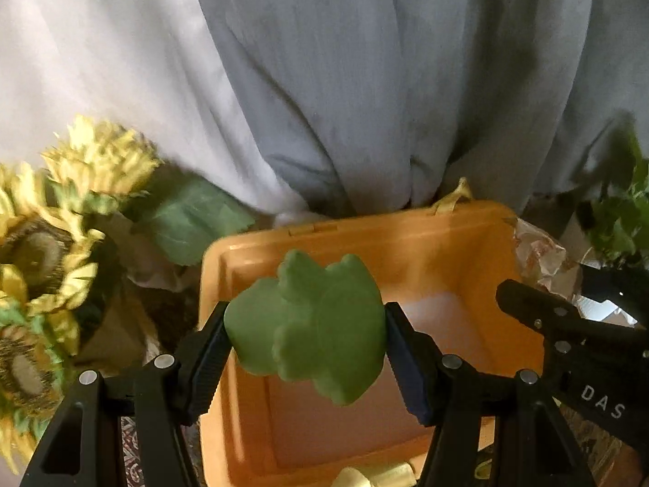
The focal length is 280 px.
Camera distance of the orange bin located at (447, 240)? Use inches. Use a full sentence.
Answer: Measured from the camera, the orange bin located at (447, 240) is 9.8 in away.
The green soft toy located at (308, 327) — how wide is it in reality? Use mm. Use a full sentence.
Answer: In reality, the green soft toy located at (308, 327) is 57 mm wide.
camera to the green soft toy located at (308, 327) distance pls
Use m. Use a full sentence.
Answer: The estimated depth of the green soft toy located at (308, 327) from the camera is 0.081 m.
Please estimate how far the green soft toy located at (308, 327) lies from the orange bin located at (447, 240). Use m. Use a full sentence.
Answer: The actual distance between the green soft toy located at (308, 327) and the orange bin located at (447, 240) is close to 0.218 m.
